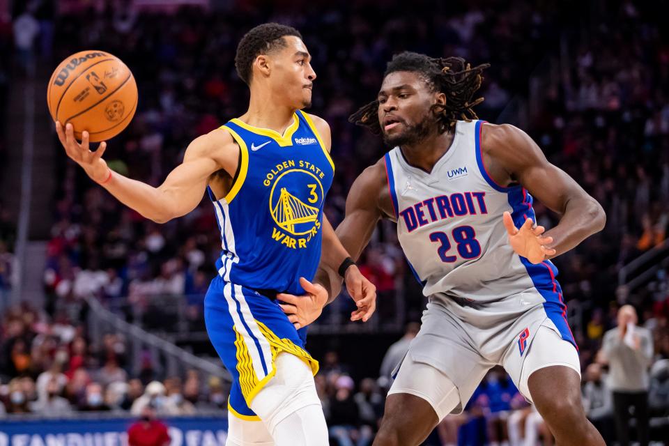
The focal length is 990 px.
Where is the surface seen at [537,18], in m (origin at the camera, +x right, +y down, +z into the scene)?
(4.55, -4.58, 22.17)

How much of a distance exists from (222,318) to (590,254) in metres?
11.2

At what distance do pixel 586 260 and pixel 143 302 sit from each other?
6959mm

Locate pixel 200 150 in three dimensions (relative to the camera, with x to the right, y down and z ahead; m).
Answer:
(-0.67, -0.36, 4.91)

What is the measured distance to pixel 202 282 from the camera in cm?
1630

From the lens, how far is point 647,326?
13.8 m

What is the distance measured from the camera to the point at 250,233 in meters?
5.04

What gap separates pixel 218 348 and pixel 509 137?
6.62 ft

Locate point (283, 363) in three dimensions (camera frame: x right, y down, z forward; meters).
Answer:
(-0.25, 0.69, 4.87)

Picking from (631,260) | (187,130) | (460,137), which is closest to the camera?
(460,137)

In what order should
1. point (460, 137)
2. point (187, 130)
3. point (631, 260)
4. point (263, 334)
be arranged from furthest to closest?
point (187, 130), point (631, 260), point (460, 137), point (263, 334)

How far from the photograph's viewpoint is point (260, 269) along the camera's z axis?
5043 mm

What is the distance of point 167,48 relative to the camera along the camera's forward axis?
74.6 ft

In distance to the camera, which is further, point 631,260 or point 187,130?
point 187,130

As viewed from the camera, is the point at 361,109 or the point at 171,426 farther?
the point at 171,426

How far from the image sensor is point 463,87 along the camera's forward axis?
19.6 feet

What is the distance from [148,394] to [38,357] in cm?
231

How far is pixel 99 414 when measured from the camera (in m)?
12.3

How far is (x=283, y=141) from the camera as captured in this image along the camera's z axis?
517cm

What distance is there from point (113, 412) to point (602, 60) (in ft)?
39.6

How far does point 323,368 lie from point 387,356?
5.14ft

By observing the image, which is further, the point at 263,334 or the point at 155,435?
the point at 155,435

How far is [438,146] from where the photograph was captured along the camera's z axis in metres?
5.86
